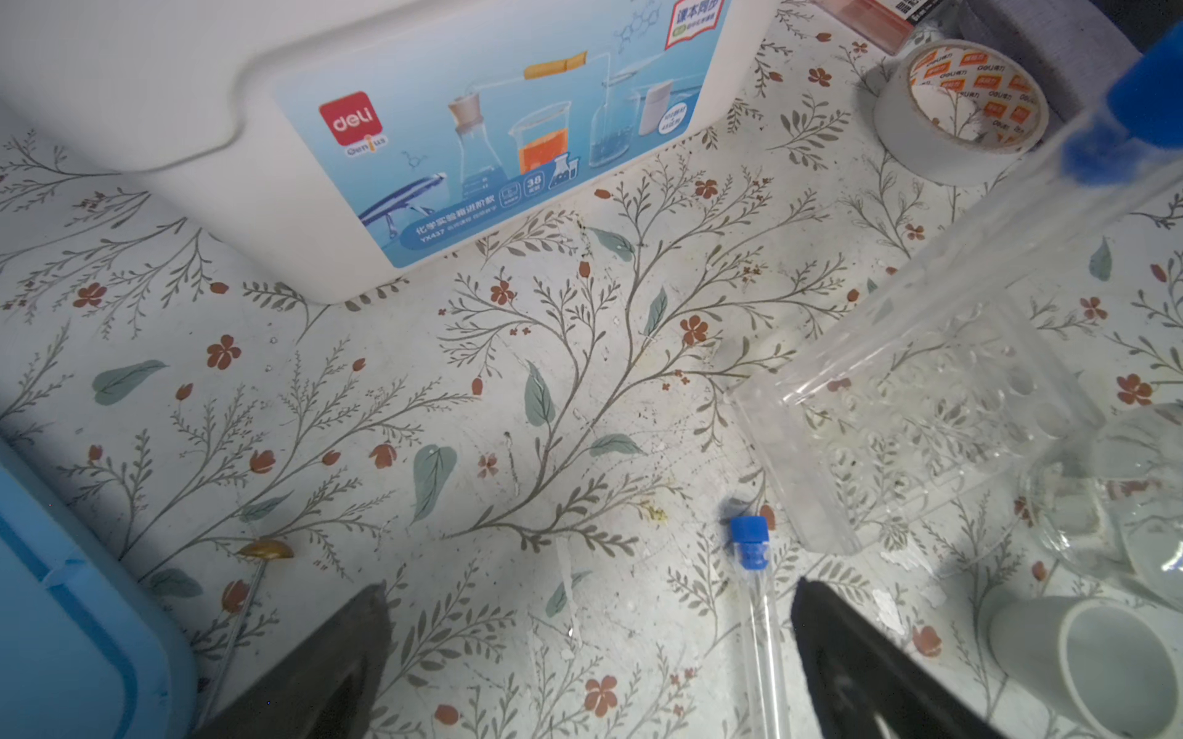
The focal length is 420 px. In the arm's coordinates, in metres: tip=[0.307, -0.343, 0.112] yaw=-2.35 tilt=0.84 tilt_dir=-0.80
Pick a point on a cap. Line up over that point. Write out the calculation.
Cap: pixel (749, 541)
Where the gripper would land: (582, 579)
Gap right in the image ≈ 0.072 m
Gap up in the image ≈ 0.014 m
Image right, in the arm's axes = (cos(yaw), sin(yaw)) = (cos(-2.35), sin(-2.35)) = (-0.703, -0.711)
Image up, in the arm's axes = (-sin(yaw), cos(yaw)) = (0.711, -0.703)
Move = gap right × image right + gap up × image up = 0.072 × (-0.703, -0.711) + 0.014 × (0.711, -0.703) = (-0.041, -0.061) m
New position = tip + move = (0.307, -0.343) + (-0.041, -0.061) = (0.266, -0.404) m
Length of the move = √((-0.041)² + (-0.061)²) = 0.073 m
Lined up to begin with (within 0.02 m)? 0.073 ≥ 0.02, so no
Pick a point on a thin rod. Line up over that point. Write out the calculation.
Thin rod: pixel (237, 629)
Where the gripper would land: (582, 579)
Gap right in the image ≈ -0.142 m
Gap up in the image ≈ -0.017 m
Image right, in the arm's axes = (cos(yaw), sin(yaw)) = (cos(-2.35), sin(-2.35)) = (-0.703, -0.711)
Image up, in the arm's axes = (-sin(yaw), cos(yaw)) = (0.711, -0.703)
Move = gap right × image right + gap up × image up = -0.142 × (-0.703, -0.711) + (-0.017) × (0.711, -0.703) = (0.088, 0.113) m
New position = tip + move = (0.307, -0.343) + (0.088, 0.113) = (0.395, -0.230) m
Length of the move = √(0.088² + 0.113²) = 0.143 m
Lined up to begin with (within 0.02 m)? 0.143 ≥ 0.02, so no
